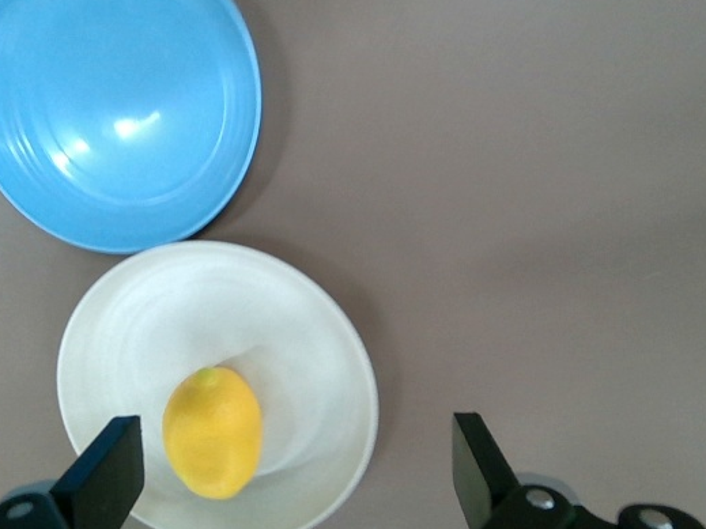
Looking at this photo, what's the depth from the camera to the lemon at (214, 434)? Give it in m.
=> Approximately 0.328 m.
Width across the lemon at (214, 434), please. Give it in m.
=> That'd be about 0.065 m.
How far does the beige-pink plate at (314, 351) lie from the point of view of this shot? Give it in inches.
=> Estimated at 14.2 in.
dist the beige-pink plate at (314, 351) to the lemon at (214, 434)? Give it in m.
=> I'd say 0.083 m.
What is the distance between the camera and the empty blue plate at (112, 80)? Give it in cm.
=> Maybe 34.7 cm.
